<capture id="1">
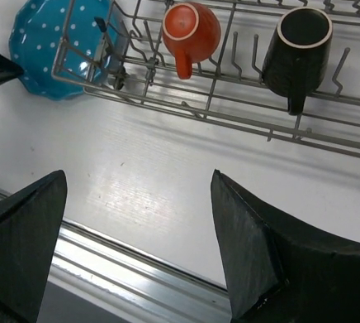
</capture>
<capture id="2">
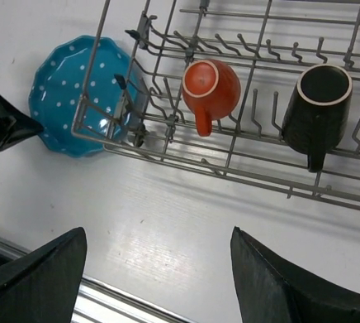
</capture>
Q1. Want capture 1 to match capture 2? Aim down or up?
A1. Up

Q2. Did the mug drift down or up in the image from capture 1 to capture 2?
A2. Down

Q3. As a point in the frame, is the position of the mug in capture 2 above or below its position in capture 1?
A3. Below

